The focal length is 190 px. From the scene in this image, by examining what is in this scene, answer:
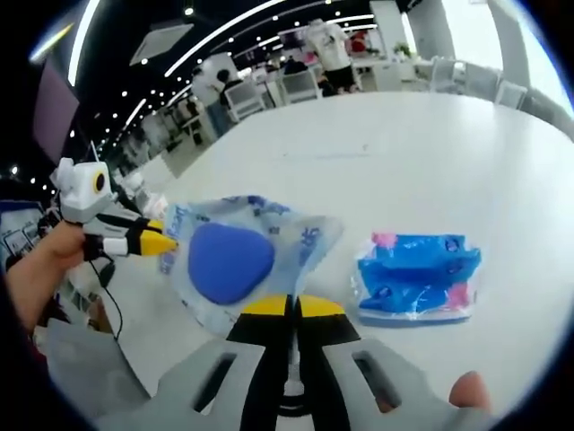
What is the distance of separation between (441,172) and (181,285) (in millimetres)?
422

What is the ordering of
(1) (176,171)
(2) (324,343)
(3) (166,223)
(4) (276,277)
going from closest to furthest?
(2) (324,343) → (4) (276,277) → (3) (166,223) → (1) (176,171)

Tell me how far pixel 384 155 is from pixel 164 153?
222.55 inches

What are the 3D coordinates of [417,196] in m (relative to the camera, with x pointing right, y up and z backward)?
(0.193, 0.024, -0.244)

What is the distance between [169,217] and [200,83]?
357.8 centimetres

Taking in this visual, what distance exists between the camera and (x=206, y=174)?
22.94 inches

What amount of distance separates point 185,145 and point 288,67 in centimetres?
385.2

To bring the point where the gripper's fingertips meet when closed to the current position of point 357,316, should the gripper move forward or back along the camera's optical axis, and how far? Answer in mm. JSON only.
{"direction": "forward", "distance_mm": 39}

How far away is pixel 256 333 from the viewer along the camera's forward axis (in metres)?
0.068

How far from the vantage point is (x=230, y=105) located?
2384 mm

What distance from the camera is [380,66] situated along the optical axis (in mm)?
1903

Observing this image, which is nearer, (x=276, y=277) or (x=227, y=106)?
(x=276, y=277)

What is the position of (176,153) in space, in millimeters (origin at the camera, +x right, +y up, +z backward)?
(-3149, 1584, -4377)

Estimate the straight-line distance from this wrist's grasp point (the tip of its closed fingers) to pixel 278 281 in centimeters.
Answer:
2.2

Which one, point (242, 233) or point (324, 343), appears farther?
point (242, 233)

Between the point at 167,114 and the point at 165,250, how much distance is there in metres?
5.755

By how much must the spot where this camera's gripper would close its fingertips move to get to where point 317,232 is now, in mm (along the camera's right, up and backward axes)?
(7, 41, -3)

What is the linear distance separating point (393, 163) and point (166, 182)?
221.1 cm

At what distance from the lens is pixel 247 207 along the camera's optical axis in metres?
0.182

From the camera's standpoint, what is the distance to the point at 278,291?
0.129 meters

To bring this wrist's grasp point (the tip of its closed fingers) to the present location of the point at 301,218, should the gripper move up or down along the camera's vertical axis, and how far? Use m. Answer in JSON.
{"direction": "up", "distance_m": 0.050}

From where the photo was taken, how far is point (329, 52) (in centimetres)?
169.9

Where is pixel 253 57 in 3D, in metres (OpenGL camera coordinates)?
(-0.644, 2.646, -2.417)

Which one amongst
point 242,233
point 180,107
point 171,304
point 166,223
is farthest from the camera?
point 180,107

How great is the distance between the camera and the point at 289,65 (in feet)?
6.034

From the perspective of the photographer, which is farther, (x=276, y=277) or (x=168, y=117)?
(x=168, y=117)

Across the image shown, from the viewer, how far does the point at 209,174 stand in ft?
1.875
